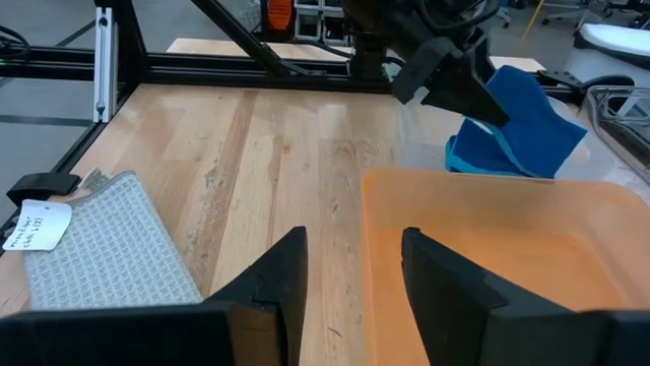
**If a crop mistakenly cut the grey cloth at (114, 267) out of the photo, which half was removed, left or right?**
left

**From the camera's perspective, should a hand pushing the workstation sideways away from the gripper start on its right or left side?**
right

